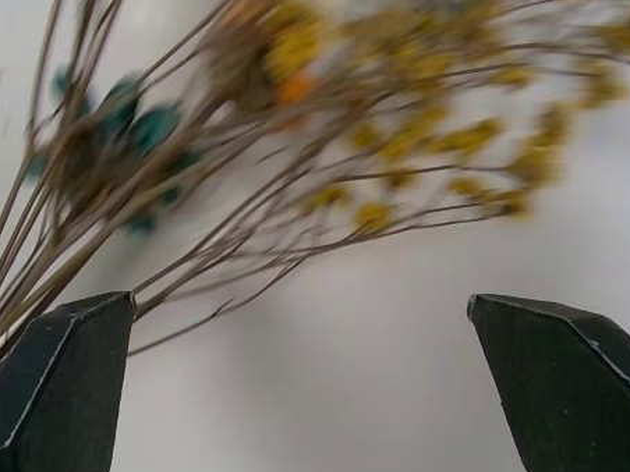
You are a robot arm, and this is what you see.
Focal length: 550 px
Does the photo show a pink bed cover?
no
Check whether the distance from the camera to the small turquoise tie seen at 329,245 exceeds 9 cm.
small turquoise tie not found
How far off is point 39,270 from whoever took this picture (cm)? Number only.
15
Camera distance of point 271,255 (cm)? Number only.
18
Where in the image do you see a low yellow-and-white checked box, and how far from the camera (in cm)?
not visible
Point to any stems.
237,131
